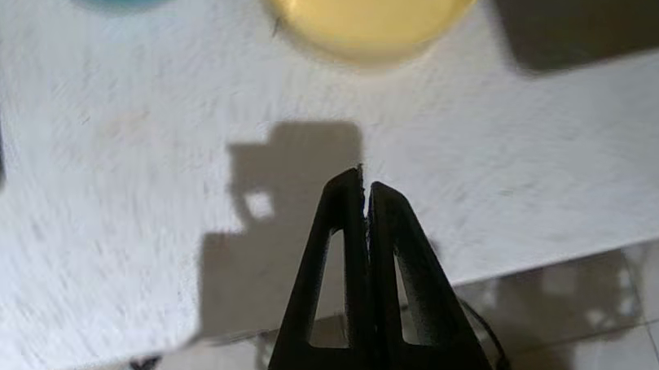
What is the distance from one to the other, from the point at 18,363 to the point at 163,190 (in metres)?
0.126

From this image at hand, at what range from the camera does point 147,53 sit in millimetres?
317

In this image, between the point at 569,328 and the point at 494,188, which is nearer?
the point at 494,188

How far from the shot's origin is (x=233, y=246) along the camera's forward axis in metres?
0.298

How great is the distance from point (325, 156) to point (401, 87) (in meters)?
0.061

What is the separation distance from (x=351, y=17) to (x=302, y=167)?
95 millimetres

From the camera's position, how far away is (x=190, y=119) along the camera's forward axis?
310 mm

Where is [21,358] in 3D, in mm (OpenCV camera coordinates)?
(-173, 97, 284)

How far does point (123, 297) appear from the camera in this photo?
0.965ft

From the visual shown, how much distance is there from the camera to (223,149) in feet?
1.007

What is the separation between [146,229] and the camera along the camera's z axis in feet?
0.988

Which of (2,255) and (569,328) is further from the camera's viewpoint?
(569,328)

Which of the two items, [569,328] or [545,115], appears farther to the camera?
[569,328]

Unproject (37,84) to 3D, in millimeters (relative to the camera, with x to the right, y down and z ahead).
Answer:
(-177, -61, 315)

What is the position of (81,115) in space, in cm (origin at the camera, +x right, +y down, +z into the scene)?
(-14.8, -4.1, 31.1)

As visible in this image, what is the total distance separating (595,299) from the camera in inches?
44.19

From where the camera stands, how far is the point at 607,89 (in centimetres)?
31.5

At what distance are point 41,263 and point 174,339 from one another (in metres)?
0.091

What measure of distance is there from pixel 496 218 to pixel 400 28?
12.4cm

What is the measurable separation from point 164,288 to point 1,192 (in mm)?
114

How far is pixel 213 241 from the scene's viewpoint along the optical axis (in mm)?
298
